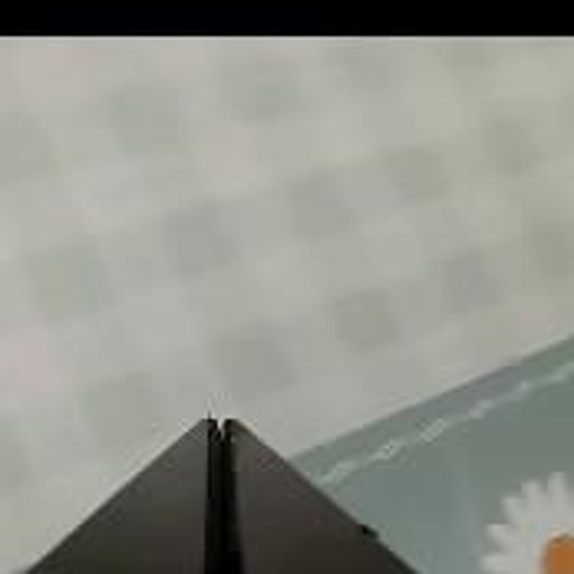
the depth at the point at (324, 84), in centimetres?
47.7 centimetres

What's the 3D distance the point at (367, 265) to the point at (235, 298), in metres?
0.084 metres

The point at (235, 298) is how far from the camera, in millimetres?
432 millimetres

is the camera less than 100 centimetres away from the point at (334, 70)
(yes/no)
Yes

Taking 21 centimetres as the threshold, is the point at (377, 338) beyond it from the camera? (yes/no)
Yes

